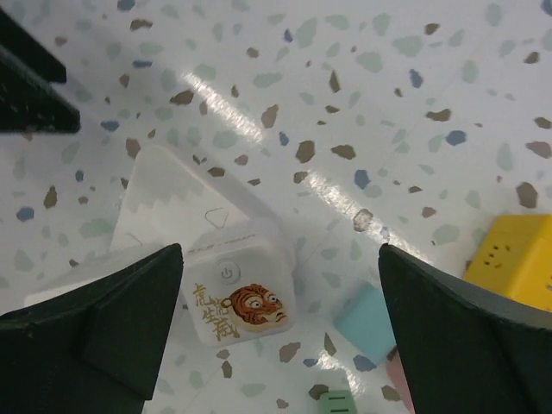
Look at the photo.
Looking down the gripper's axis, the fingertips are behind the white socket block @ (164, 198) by 7.3 centimetres.
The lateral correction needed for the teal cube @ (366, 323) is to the right.
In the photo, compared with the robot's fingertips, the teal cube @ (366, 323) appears lower.
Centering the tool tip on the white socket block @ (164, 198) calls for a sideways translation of 8.0 centimetres to the left.
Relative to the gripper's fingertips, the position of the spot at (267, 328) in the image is lower.
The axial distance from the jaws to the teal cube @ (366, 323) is 1.3 centimetres.
